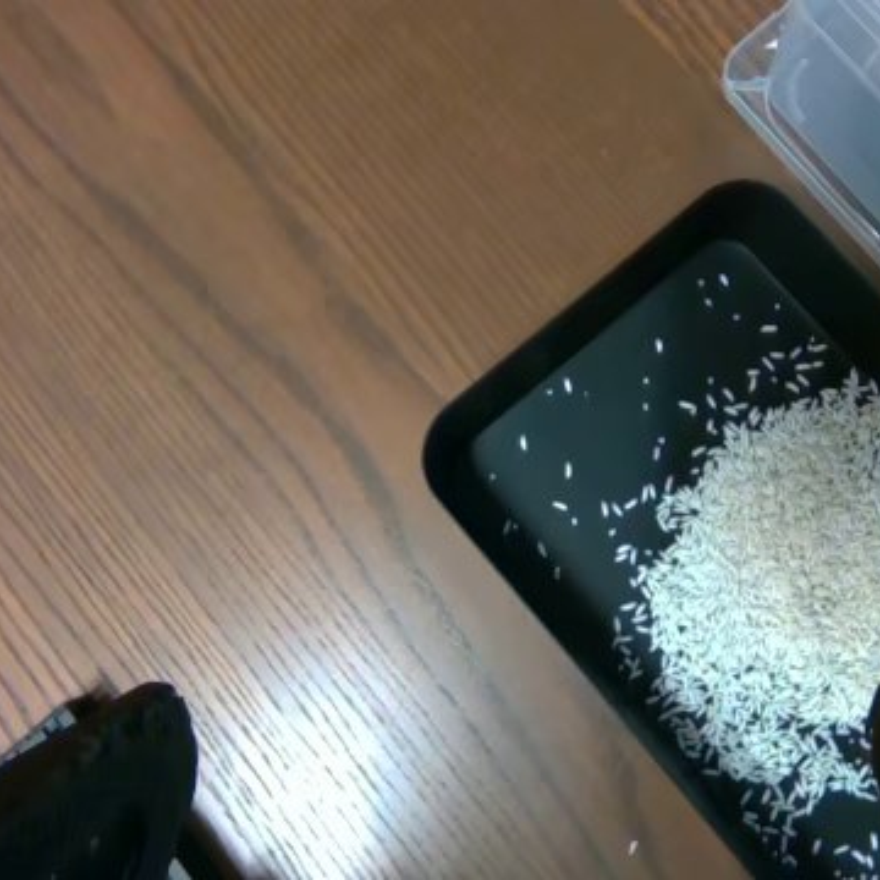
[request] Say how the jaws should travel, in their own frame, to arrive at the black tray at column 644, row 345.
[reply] 2.1 inches to the right, 1.8 inches down, 10.4 inches forward
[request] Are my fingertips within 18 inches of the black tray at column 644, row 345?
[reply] yep
